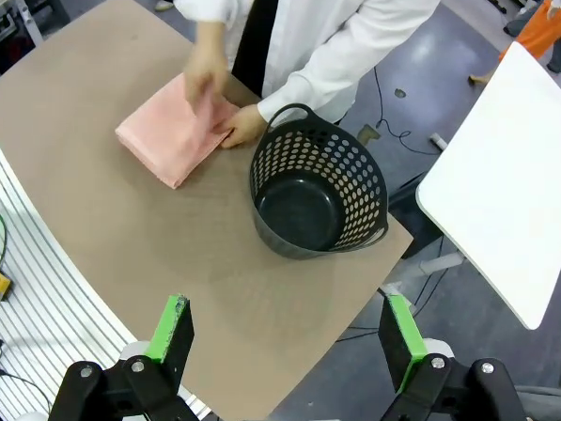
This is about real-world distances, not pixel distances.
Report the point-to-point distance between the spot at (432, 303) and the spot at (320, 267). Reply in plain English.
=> ~1.315 metres
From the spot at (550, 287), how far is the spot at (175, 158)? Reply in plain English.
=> Somewhere around 1.162 metres.
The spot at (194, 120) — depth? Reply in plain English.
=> About 0.705 metres from the camera.
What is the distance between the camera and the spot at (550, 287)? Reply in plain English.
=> Depth: 0.832 metres.
